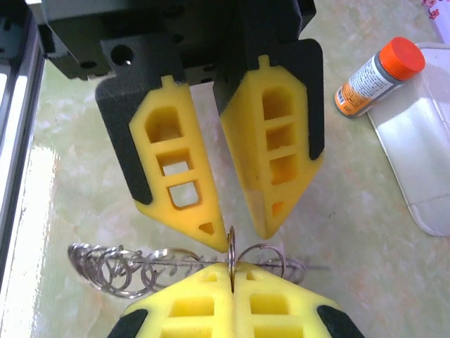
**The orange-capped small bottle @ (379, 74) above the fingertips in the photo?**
yes

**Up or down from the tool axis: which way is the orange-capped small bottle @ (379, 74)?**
up

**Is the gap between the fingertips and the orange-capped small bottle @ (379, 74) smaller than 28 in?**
yes

